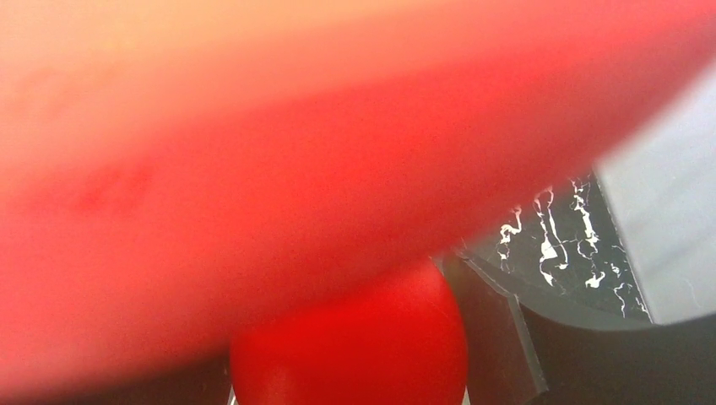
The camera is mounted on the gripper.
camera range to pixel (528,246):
37.3 centimetres
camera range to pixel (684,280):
29.3 centimetres
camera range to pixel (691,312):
28.7 centimetres
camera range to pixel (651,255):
33.0 centimetres
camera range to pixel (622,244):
36.4 centimetres
